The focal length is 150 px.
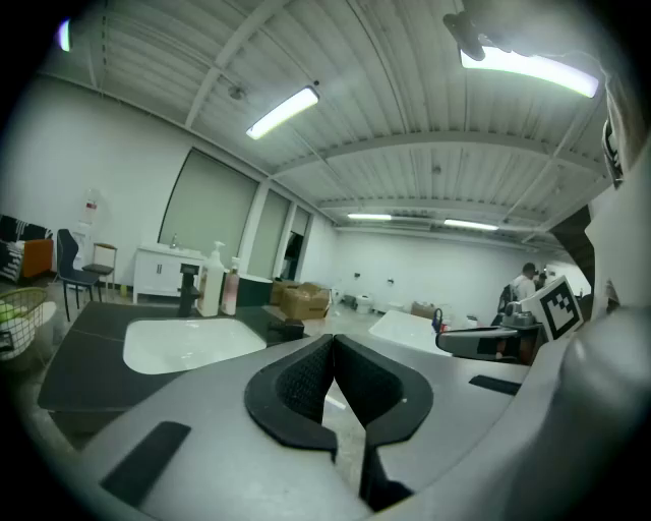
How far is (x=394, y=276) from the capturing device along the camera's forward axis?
4358 mm

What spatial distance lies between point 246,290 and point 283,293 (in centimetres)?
72.1

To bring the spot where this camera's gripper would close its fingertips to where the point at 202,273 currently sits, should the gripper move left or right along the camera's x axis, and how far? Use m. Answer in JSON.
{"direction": "left", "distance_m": 0.525}

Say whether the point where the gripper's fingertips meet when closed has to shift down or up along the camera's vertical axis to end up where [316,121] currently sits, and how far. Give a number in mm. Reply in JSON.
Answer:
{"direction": "up", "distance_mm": 1928}

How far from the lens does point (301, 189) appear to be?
3.718 metres

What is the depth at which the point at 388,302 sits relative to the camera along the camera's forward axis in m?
4.316

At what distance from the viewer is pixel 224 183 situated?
2462 mm

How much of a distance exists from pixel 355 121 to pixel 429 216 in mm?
3008

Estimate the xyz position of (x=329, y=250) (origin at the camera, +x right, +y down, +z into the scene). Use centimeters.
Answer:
(-2.1, -31.6, 528.5)

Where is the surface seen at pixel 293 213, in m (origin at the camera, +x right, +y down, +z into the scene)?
(-0.950, -1.229, 3.871)

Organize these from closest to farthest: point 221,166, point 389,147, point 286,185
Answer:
point 389,147 < point 221,166 < point 286,185

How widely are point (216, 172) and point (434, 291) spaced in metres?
5.826

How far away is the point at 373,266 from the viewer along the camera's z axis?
4.705 m

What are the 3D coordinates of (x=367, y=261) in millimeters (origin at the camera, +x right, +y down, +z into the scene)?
(1219, 35, 4828)

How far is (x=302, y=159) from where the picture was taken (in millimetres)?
2501

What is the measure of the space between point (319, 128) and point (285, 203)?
225.3 cm

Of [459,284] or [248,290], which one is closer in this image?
[248,290]

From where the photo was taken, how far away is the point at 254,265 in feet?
10.778

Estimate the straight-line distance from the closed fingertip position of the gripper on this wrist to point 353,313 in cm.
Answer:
397.0

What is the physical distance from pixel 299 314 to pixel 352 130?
300.8 cm

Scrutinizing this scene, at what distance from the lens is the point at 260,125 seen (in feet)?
4.680

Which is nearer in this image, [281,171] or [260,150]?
[260,150]

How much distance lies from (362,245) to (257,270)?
10.758ft

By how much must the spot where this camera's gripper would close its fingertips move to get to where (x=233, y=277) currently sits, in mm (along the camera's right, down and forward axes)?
(-427, 22, 492)

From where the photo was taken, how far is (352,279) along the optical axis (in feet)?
16.334

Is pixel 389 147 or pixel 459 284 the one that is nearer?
pixel 389 147

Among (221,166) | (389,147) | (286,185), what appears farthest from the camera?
(286,185)
